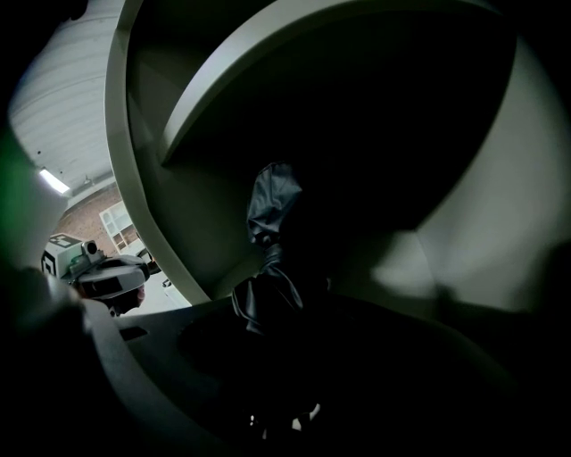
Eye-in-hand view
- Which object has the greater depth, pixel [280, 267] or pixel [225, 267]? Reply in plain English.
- Of pixel [280, 267] and pixel [225, 267], the more distant from the viewpoint is pixel [225, 267].
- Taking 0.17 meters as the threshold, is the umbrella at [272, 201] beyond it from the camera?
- no
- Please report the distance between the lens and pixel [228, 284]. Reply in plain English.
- From the viewpoint of this photo, pixel [228, 284] is 0.190 meters away.
